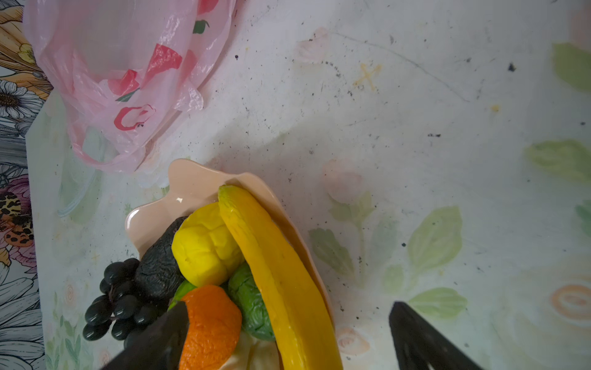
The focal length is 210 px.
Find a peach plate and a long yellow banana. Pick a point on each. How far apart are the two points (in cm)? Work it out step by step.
Peach plate: pixel (195, 181), depth ≈ 20.6 cm
Long yellow banana: pixel (292, 298), depth ≈ 12.2 cm
Gap across the image ≈ 11.8 cm
Depth gap = 20.6 − 12.2 = 8.4 cm
Distance = √(gap across the image² + depth gap²) = √(11.8² + 8.4²) = 14.5 cm
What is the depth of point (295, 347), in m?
0.113
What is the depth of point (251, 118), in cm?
24.3
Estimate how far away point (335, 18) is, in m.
0.202
